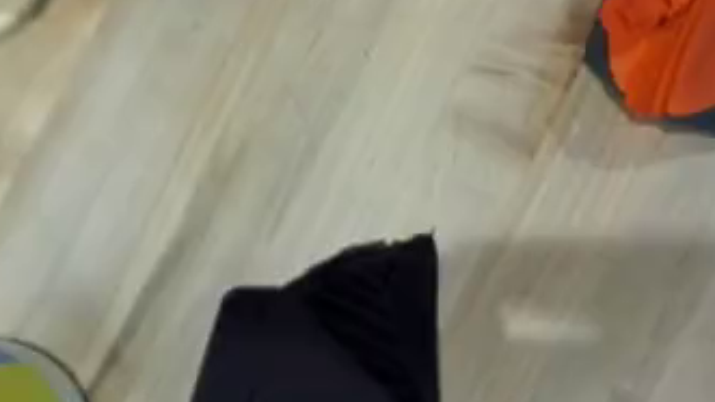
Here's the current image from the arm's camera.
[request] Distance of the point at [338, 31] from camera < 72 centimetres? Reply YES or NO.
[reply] YES
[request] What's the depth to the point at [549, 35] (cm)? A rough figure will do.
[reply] Around 35 centimetres.
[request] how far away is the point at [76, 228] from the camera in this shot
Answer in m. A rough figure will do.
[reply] About 0.41 metres.
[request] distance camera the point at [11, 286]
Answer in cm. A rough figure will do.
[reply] Roughly 41 centimetres.
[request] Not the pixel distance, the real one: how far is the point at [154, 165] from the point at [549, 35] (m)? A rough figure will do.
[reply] roughly 0.20 metres
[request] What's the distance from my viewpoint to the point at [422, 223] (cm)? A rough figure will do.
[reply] About 36 centimetres from the camera.
